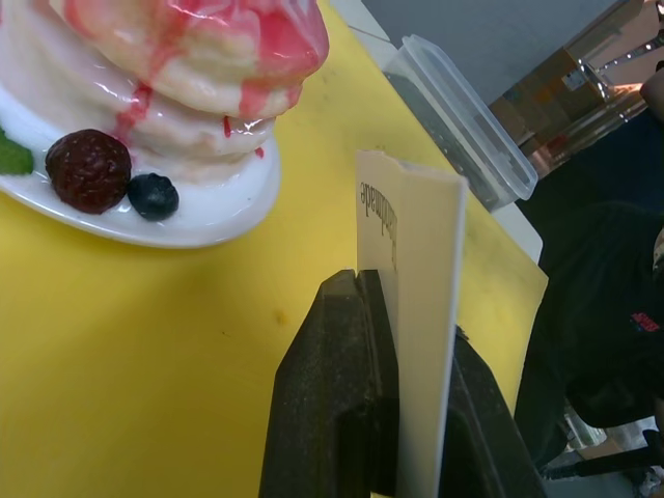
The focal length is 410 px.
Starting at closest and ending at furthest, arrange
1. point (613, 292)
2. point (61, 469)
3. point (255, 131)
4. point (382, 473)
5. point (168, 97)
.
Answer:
point (382, 473), point (61, 469), point (168, 97), point (255, 131), point (613, 292)

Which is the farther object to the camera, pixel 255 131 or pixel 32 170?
pixel 255 131

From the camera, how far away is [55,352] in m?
0.094

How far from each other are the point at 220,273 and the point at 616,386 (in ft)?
3.938

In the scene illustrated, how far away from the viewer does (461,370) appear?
0.063m

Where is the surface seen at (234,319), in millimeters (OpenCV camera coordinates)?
(-31, 23, 132)

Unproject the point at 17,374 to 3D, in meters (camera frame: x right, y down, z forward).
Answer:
(-0.066, 0.027, 0.087)

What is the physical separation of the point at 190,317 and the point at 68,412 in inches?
1.54

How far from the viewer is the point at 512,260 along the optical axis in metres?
0.364

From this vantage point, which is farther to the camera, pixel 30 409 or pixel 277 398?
pixel 30 409

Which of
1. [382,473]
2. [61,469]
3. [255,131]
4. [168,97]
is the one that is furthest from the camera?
[255,131]

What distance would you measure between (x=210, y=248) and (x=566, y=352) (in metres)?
0.971

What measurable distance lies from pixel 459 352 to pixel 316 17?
4.43 inches

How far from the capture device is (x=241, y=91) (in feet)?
0.361

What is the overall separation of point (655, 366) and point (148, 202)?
1.051 meters

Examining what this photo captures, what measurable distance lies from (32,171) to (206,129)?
44 millimetres

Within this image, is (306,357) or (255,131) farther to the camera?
(255,131)

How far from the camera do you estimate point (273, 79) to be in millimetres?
112

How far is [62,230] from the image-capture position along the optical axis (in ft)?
0.364

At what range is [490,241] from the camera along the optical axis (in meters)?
0.354

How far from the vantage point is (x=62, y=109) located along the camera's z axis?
10.3cm

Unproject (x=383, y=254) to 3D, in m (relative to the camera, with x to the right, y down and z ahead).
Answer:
(0.009, 0.001, 0.072)

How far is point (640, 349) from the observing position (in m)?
0.830
